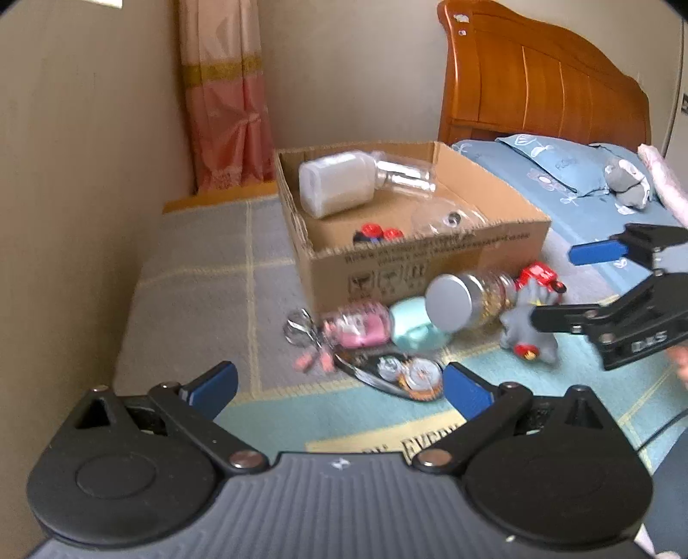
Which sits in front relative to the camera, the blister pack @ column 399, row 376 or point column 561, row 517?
Point column 561, row 517.
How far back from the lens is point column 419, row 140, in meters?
1.252m.
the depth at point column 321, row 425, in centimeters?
20.8cm.
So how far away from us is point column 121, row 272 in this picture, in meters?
0.363m.
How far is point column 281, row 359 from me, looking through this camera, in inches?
9.7in.
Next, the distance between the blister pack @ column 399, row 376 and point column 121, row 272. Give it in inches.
14.9in.
